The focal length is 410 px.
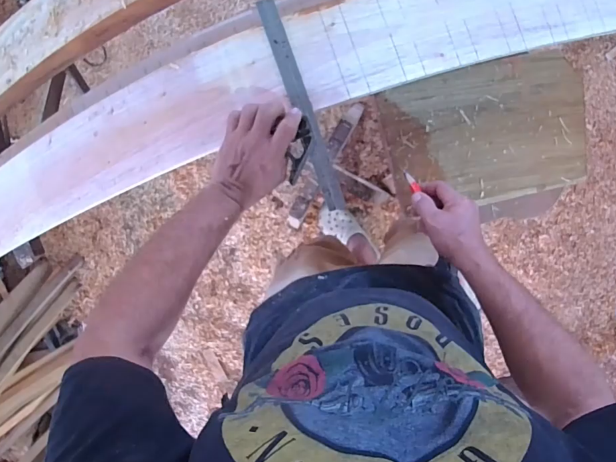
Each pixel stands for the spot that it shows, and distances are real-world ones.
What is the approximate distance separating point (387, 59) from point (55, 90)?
893mm

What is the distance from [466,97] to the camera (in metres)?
0.684

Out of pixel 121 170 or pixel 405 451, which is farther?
pixel 121 170

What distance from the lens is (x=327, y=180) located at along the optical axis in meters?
0.537

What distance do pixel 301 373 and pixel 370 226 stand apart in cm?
110.5

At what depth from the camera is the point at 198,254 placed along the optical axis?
1.464 ft

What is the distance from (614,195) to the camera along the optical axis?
1188 millimetres

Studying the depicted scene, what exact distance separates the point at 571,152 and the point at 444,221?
1.325ft

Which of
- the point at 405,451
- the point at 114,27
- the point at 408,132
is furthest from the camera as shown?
the point at 408,132

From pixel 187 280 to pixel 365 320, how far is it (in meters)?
0.190

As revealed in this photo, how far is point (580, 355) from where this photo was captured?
361 millimetres

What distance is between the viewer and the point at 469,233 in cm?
50.0

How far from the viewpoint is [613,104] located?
1.160 m

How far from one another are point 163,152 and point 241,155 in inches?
5.37

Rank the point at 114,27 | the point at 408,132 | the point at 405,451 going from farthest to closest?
the point at 408,132
the point at 114,27
the point at 405,451

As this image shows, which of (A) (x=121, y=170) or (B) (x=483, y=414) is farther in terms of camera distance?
(A) (x=121, y=170)

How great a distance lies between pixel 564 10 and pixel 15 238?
952mm

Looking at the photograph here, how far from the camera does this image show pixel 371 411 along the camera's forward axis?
28.1 centimetres

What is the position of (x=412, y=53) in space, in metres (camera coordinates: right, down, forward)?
(0.133, -0.231, 0.491)

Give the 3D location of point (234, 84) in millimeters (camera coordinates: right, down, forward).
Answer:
(-100, -192, 517)

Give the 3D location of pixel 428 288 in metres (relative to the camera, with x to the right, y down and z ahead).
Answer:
(0.171, 0.082, 0.571)

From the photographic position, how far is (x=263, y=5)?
1.601ft
